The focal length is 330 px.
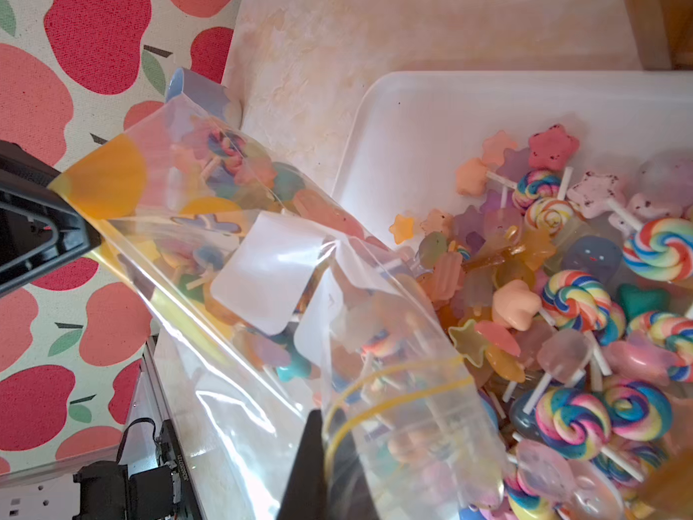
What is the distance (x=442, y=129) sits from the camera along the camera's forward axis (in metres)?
0.252

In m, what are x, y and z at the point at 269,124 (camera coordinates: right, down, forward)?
(-0.104, -0.171, 0.435)

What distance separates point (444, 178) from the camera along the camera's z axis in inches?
9.73

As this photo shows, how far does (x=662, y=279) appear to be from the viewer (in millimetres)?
154

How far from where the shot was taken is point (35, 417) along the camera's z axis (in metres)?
0.651

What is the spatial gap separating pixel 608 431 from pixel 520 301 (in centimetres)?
5.6

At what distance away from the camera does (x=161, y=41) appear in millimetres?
537

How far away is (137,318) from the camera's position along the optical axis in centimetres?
70.5

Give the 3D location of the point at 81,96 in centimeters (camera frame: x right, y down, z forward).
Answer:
(-43.0, -24.7, 49.7)

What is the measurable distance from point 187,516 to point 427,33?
1.992 feet

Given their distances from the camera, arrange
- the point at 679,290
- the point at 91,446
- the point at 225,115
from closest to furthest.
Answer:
the point at 679,290, the point at 225,115, the point at 91,446

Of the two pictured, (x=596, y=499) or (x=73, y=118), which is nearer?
(x=596, y=499)

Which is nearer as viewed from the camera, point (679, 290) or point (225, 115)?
point (679, 290)

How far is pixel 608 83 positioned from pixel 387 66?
0.569 feet

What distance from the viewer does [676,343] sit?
14.7 cm

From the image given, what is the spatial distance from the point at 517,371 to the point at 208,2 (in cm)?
70.2

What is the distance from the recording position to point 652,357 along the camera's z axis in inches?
5.93

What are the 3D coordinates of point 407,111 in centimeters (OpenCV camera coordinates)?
(5.0, -11.6, 27.7)

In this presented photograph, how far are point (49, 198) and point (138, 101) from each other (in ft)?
1.826

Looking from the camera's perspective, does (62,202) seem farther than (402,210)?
No

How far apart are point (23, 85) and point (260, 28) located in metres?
0.363

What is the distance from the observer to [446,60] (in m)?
0.258

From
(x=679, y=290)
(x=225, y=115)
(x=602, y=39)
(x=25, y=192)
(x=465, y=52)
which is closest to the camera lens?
(x=25, y=192)
